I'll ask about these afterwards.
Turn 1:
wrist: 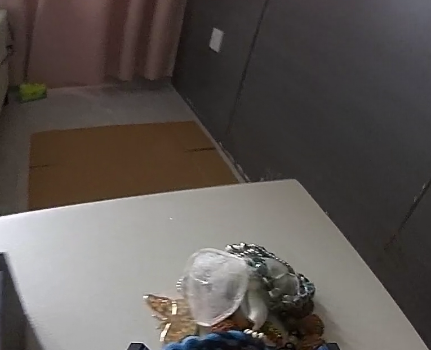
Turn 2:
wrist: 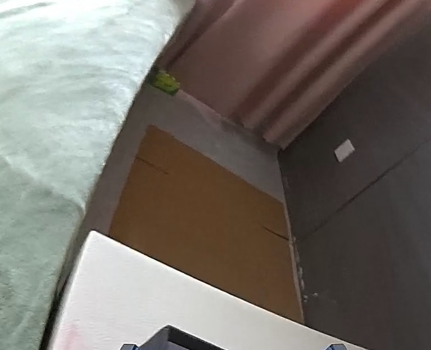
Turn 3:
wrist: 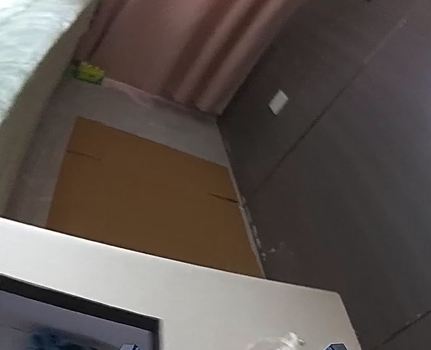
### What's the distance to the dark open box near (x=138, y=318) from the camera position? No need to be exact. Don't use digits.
Seven inches

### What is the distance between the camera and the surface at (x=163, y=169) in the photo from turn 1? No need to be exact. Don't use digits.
Forty-four inches

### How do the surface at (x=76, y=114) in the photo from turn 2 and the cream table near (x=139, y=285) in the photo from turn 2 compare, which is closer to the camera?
The cream table near (x=139, y=285) in the photo from turn 2

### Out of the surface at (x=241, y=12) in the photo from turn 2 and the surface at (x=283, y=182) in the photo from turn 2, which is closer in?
The surface at (x=241, y=12) in the photo from turn 2

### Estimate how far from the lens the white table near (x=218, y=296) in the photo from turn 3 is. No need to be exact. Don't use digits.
Twelve inches

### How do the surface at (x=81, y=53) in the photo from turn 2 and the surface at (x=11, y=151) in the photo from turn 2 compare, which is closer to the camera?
The surface at (x=11, y=151) in the photo from turn 2

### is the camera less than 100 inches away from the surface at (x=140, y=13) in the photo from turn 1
Yes

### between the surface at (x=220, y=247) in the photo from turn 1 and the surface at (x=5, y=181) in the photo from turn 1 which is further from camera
The surface at (x=5, y=181) in the photo from turn 1

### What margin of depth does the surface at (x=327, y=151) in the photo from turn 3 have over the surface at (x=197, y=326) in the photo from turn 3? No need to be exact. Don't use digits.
Thirty inches

